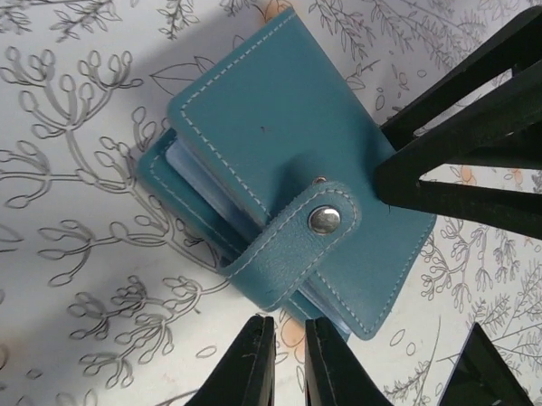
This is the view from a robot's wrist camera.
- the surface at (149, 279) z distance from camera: 0.12m
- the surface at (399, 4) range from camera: 0.19m
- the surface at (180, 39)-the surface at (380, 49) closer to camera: the surface at (180, 39)
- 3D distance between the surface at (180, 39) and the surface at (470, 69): 0.11m
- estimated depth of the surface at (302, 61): 0.13m
